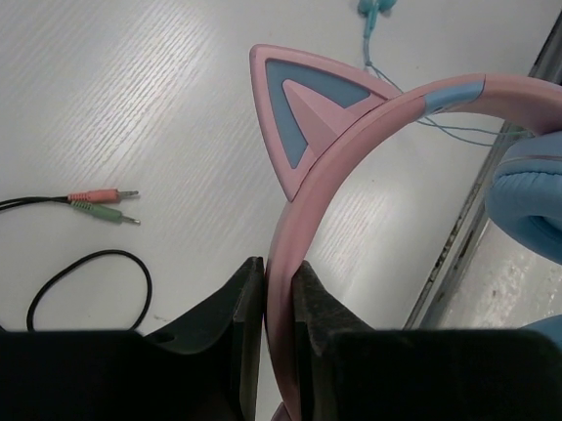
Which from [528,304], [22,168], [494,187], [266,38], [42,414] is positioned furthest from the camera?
[528,304]

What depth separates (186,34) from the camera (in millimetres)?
309

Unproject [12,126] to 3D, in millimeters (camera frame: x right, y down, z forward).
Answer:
(-187, -58, 271)

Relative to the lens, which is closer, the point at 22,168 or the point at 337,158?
the point at 337,158

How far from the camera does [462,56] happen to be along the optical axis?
38.5cm

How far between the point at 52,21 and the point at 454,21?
360mm

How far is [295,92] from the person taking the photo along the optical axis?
12.8 centimetres

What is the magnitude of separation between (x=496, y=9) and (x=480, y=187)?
193 millimetres

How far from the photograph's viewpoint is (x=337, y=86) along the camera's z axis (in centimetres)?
12.9

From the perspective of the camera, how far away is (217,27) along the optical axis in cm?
31.7

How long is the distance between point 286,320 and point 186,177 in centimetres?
20.3

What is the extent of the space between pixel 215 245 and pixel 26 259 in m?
0.130

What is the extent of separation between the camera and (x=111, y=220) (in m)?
0.281

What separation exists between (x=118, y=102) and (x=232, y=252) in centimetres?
14.2

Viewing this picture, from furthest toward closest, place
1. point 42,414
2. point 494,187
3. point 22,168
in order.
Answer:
point 22,168 → point 494,187 → point 42,414

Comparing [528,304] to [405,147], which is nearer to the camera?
[405,147]

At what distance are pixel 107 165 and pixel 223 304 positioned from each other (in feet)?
0.750

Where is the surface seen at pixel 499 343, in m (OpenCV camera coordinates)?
(0.019, 0.012, 0.032)

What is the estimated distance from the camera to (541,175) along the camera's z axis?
5.43 inches

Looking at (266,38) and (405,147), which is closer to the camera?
(266,38)

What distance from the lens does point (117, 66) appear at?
11.55 inches

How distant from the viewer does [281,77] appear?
0.419 ft

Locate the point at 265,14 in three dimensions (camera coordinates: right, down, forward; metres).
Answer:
(-0.013, -0.166, 0.329)
